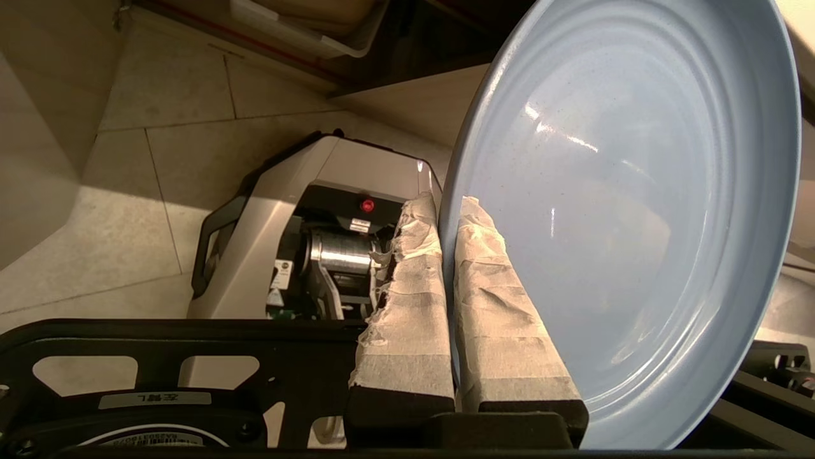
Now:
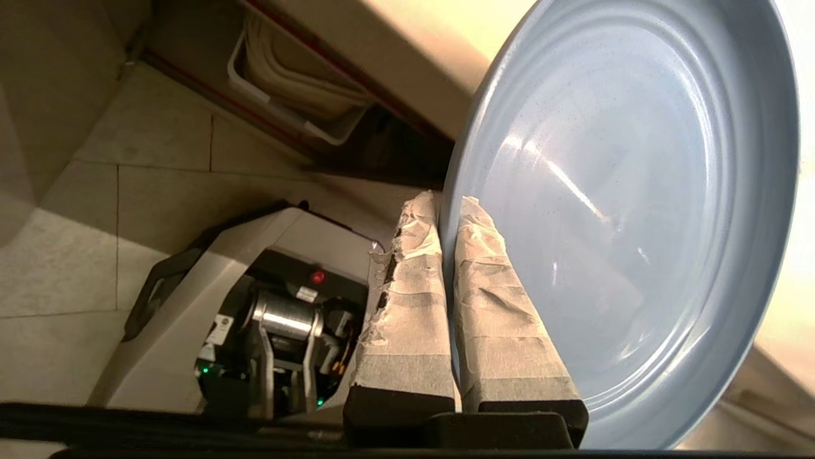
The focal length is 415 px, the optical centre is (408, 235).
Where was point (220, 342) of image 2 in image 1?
[285, 286]
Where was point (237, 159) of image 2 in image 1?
[259, 100]
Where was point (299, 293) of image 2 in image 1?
[352, 225]
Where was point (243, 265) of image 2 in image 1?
[290, 205]
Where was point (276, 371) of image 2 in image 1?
[345, 308]
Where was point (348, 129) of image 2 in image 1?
[370, 35]
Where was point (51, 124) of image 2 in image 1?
[62, 83]
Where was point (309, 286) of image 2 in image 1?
[361, 217]
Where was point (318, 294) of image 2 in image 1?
[371, 224]
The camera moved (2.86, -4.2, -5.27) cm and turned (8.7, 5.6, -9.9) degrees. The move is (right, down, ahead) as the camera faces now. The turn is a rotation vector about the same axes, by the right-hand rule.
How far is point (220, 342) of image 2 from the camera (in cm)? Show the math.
In image 1: (285, 286)
Lens distortion: small
Without the rotation = (285, 286) rotated by (-8.7, -5.6, 9.9) degrees = (222, 327)
Shift in y = 327 - 342 = -15 px
Pixels from centre = 327 - 235 = 92 px
Depth = (focal length * move down - pixels from centre * move ahead) / shift = (415 * (-4.2) - 92 * (-5.27)) / (-15) = (-1743 - (-484.84)) / (-15) = -1258.16 / (-15) = 83.9 cm
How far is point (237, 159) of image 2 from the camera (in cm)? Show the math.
In image 1: (259, 100)
Lens distortion: small
Without the rotation = (259, 100) rotated by (-8.7, -5.6, 9.9) degrees = (239, 136)
Shift in y = 136 - 159 = -23 px
Pixels from centre = 136 - 235 = -99 px
Depth = (focal length * move down - pixels from centre * move ahead) / shift = (415 * (-4.2) - (-99) * (-5.27)) / (-23) = (-1743 - 521.73) / (-23) = -2264.73 / (-23) = 98.5 cm
